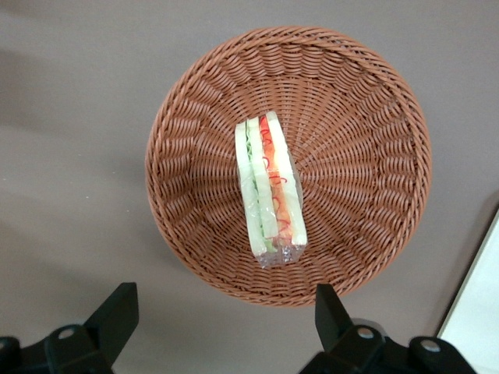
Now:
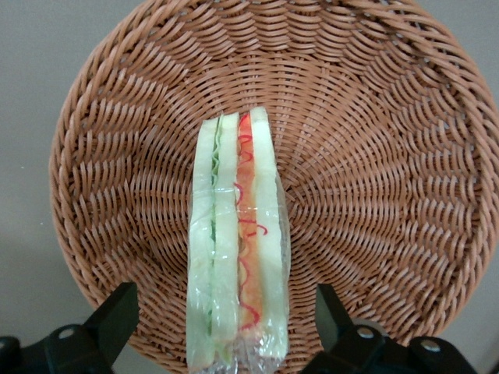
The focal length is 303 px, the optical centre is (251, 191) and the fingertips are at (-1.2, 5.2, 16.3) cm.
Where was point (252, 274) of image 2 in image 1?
[282, 202]
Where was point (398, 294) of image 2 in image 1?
[379, 225]
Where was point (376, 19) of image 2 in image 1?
[334, 51]
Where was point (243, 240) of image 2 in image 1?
[273, 187]
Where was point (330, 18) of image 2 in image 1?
[307, 53]
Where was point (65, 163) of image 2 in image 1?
[156, 160]
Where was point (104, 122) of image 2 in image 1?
[175, 133]
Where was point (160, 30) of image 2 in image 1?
[208, 73]
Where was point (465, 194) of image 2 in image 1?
[408, 149]
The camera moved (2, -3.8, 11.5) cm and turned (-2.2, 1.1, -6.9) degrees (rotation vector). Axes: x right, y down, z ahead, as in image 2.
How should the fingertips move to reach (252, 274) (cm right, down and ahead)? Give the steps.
Match in image 1: (282, 202)
Lens distortion: small
Without the rotation = (282, 202) rotated by (2.2, -1.1, 6.9) degrees = (275, 194)
Shift in y = 194 - 274 = -80 px
Pixels from centre = 194 - 191 = 3 px
Depth = (focal length * move down - pixels from centre * move ahead) / shift = (303 * (-3.8) - 3 * 11.5) / (-80) = (-1151.4 - 34.5) / (-80) = -1185.9 / (-80) = 14.8 cm
Right of the camera = (x - centre x) * depth / focal length = (252 - 251) * 14.8 / 303 = 0.0 cm
Down from the camera = (y - centre y) * depth / focal length = (274 - 191) * 14.8 / 303 = 4.1 cm
Offset = (right, down, depth) - fingertips = (0.0, 4.1, 14.8) - (-1.2, 5.2, 16.3) = (1.2, -1.1, -1.5) cm
Is that point where the fingertips would close? maybe
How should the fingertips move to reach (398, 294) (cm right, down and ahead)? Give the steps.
Match in image 1: (379, 225)
Lens distortion: small
Without the rotation = (379, 225) rotated by (2.2, -1.1, 6.9) degrees = (367, 228)
Shift in y = 228 - 294 = -66 px
Pixels from centre = 228 - 191 = 37 px
Depth = (focal length * move down - pixels from centre * move ahead) / shift = (303 * (-3.8) - 37 * 11.5) / (-66) = (-1151.4 - 425.5) / (-66) = -1576.9 / (-66) = 23.9 cm
Right of the camera = (x - centre x) * depth / focal length = (398 - 251) * 23.9 / 303 = 11.6 cm
Down from the camera = (y - centre y) * depth / focal length = (294 - 191) * 23.9 / 303 = 8.1 cm
Offset = (right, down, depth) - fingertips = (11.6, 8.1, 23.9) - (-1.2, 5.2, 16.3) = (12.8, 2.9, 7.6) cm
Is that point where the fingertips would close? no
